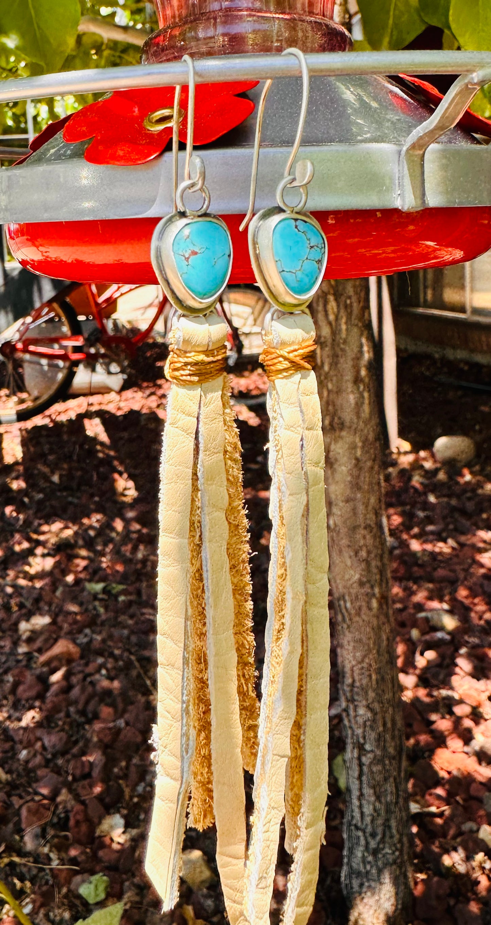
> Could you work out the distance between the turquoise stone with black matrix at [298, 253] and the silver bezel setting at [171, 268]?
0.8 in
> Can you tell how far the silver ear wire at [302, 165] is from the camera?
8.2 in
> How far does the silver bezel setting at [171, 268] lie from the point of view of this shot?
8.1 in
> Between the silver ear wire at [302, 165] and the turquoise stone at [203, 257], what's the distance?
0.9 in
> What's the distance between the surface at [175, 689] and the surface at [250, 180]?
3.5 in
> At what distance from the camera does the surface at [175, 689] appear?
9.0 in
